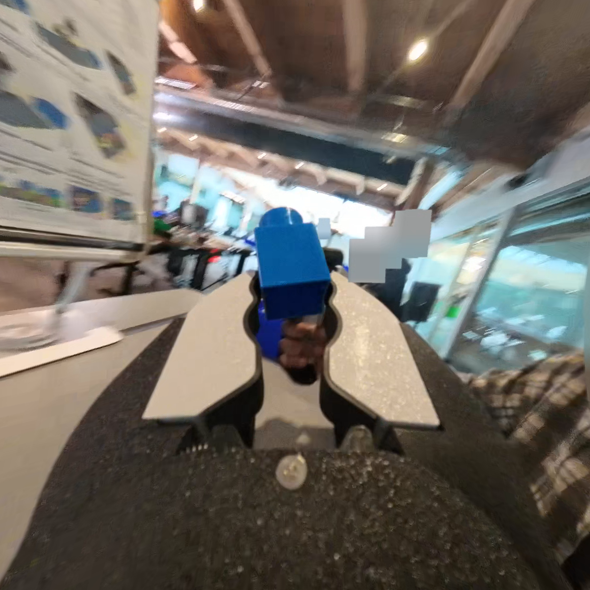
1. I need to know which is nearer the camera, the spot at 109,24 or the single-stud blue block near 291,268.
The single-stud blue block near 291,268 is in front.
2. I need to know which is nearer the camera, the spot at 61,476 or the spot at 454,118.
The spot at 61,476 is in front.
3. I need to know which is nearer the camera, the spot at 454,22 or the spot at 12,488.
The spot at 12,488 is in front.
